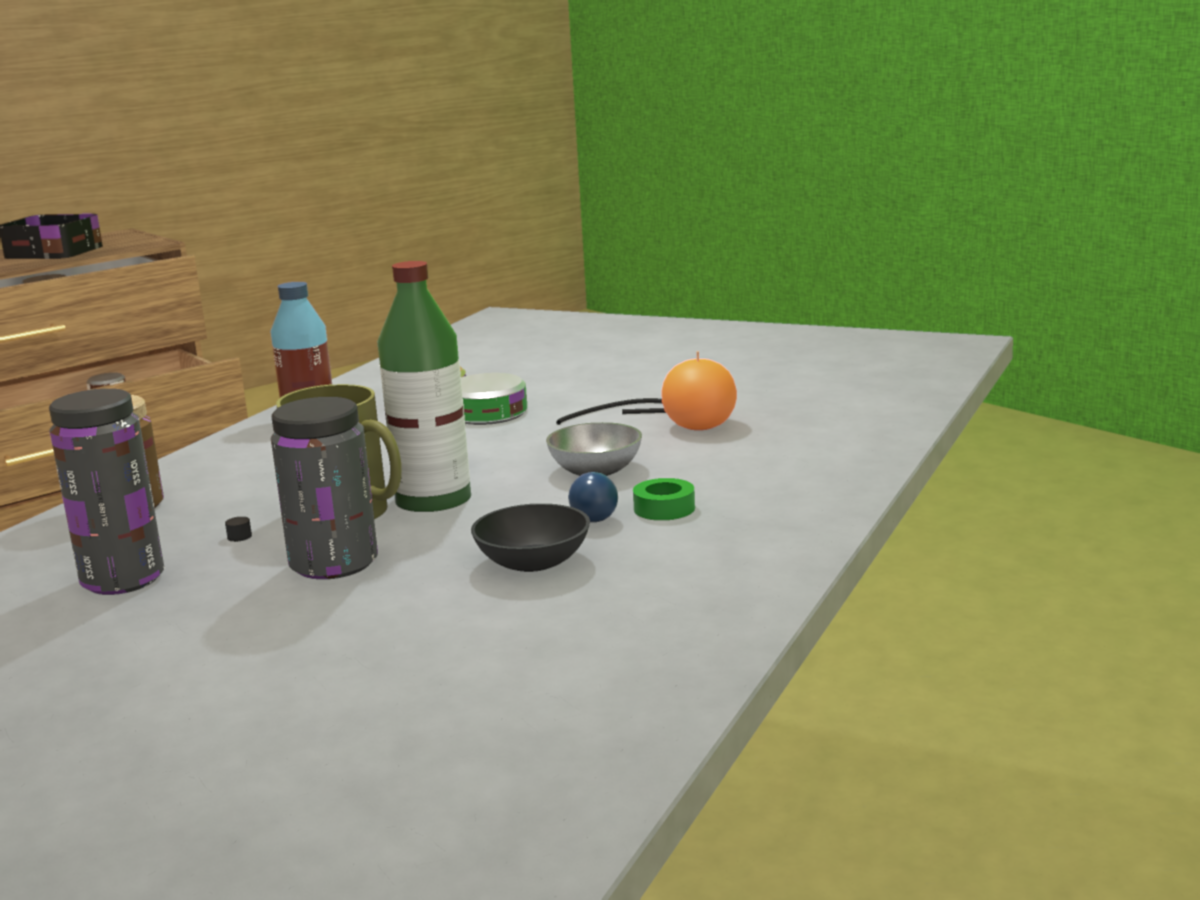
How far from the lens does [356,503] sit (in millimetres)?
1090

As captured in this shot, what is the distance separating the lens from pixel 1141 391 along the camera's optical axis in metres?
3.680

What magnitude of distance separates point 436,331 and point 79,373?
1556mm

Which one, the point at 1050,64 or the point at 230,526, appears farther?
the point at 1050,64

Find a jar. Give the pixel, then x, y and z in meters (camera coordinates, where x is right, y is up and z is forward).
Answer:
(323, 487), at (-0.213, -0.029, 1.071)

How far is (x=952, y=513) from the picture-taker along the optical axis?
10.834ft

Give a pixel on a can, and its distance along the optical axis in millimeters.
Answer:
(493, 398), 1449 millimeters

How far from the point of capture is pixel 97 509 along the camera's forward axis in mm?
1067

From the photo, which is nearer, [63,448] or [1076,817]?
[63,448]

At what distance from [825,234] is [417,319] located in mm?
3406

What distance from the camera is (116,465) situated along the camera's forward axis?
1063 mm

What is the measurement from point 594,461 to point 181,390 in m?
1.328

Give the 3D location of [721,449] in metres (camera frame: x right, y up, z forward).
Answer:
(0.118, 0.000, 1.345)

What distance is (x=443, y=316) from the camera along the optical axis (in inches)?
47.45

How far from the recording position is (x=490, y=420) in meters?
1.456

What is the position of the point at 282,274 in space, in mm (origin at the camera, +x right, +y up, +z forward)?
(-1069, 591, 4673)

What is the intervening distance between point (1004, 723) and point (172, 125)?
10.410 ft

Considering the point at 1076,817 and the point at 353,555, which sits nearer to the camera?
the point at 353,555

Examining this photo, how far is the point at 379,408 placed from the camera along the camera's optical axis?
153.9 cm
